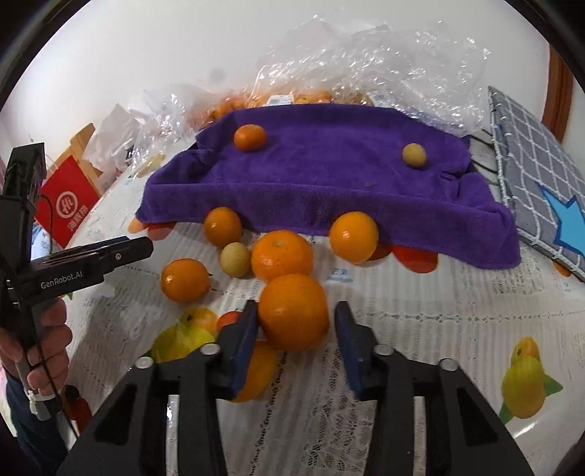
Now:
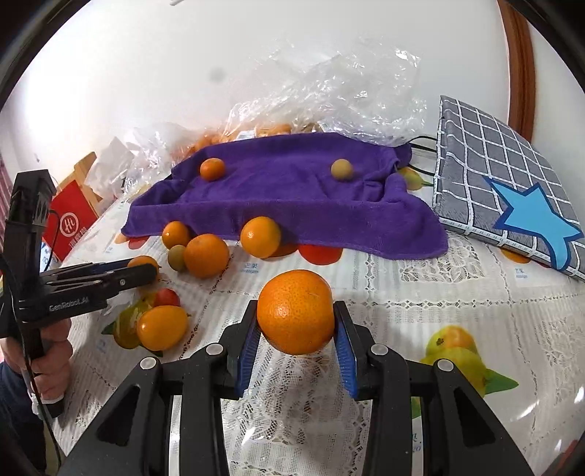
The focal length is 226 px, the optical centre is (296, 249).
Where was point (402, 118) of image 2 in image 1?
[462, 106]
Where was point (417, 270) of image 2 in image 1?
[501, 281]
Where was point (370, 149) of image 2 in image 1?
[433, 134]
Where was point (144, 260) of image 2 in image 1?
[188, 265]
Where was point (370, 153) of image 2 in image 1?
[432, 138]
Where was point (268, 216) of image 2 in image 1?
[362, 210]
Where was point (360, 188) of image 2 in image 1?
[436, 180]
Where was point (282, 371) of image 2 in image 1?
hidden
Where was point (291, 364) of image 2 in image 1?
hidden
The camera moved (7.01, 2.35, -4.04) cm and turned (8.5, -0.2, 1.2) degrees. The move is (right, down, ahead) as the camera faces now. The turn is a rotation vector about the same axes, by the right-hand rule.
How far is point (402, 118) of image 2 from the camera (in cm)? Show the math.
Same point in image 1: (462, 106)
Lens distortion: too large to triangulate
Estimated depth ≈ 26.9 cm
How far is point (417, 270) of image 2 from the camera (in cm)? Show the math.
Same point in image 1: (501, 281)
Lens distortion: too large to triangulate
Estimated depth ≈ 15.8 cm
